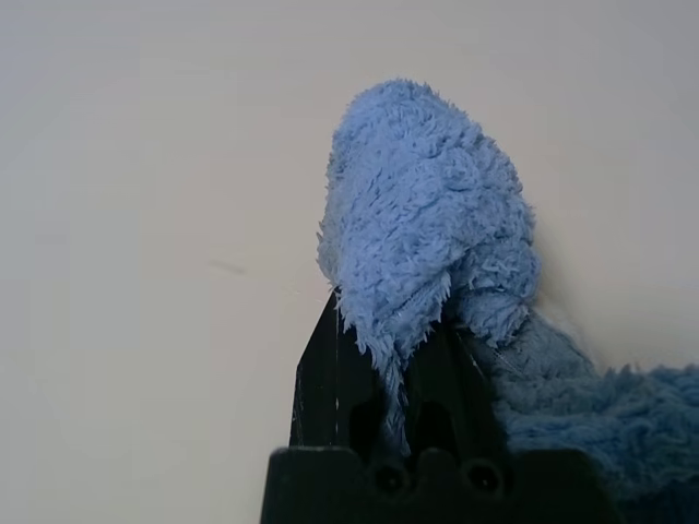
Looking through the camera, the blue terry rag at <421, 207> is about 8.9 centimetres away.
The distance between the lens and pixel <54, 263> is 20.3 centimetres.
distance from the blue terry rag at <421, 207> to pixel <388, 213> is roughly 0.7 centimetres
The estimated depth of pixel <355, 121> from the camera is 10.7 centimetres.
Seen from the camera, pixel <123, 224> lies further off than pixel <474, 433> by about 13.4 centimetres.
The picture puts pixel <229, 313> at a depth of 16.7 centimetres.
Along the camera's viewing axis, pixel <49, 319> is 18.6 centimetres out.
